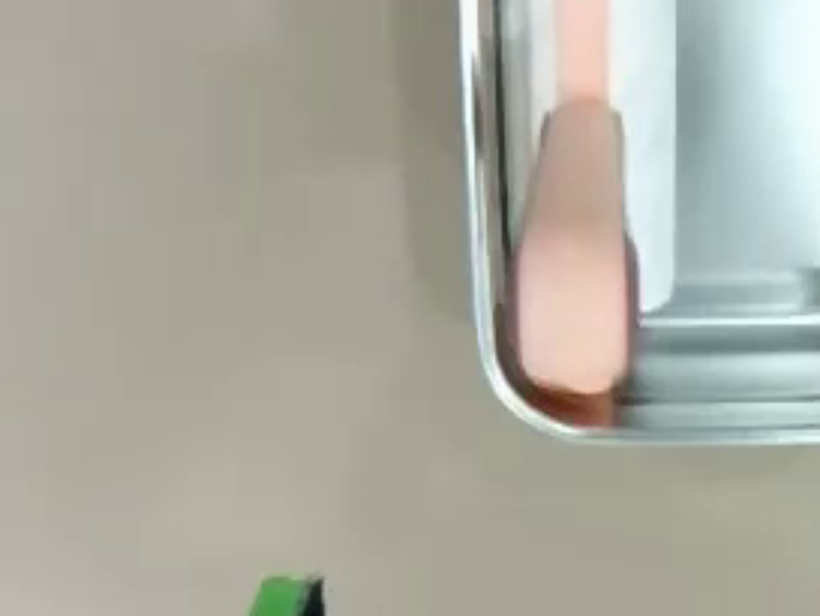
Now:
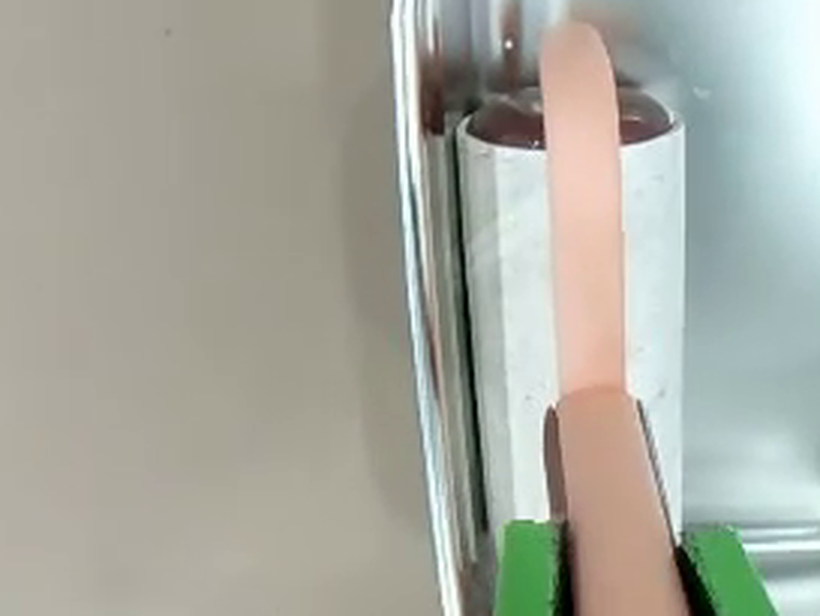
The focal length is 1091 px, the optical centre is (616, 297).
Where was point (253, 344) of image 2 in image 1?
[315, 144]
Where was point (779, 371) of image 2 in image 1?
[757, 164]
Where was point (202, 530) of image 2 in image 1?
[256, 325]
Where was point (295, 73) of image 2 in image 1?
out of view
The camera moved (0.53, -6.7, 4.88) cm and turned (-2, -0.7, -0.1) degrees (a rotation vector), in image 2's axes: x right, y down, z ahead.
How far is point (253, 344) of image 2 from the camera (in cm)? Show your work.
In image 1: (315, 144)
Lens distortion: too large to triangulate
Depth ≈ 25.9 cm
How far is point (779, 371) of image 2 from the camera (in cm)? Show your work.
In image 1: (757, 164)
Lens distortion: small
With the camera's turn undone = (757, 164) rotated by (2, 0.7, 0.1) degrees = (772, 125)
Parallax in y = 125 - 371 = -246 px
Pixels from centre = 125 - 297 = -172 px
Depth = (focal length * move down - pixels from centre * move ahead) / parallax = (1091 * (-6.7) - (-172) * 4.88) / (-246) = (-7309.7 - (-839.36)) / (-246) = -6470.34 / (-246) = 26.3 cm
